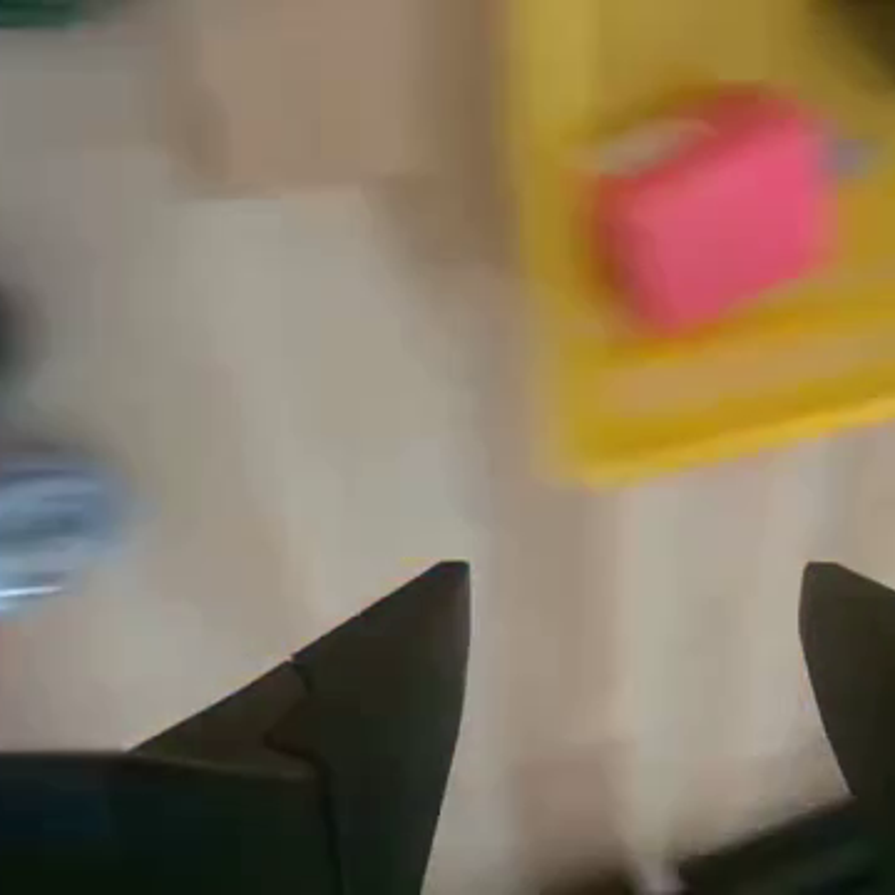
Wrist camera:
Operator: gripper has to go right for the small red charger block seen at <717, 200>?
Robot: Yes.
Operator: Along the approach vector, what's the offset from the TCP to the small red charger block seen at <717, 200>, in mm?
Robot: 57 millimeters.
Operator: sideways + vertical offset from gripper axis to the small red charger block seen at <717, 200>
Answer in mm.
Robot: 17 millimeters to the right, then 47 millimeters up.
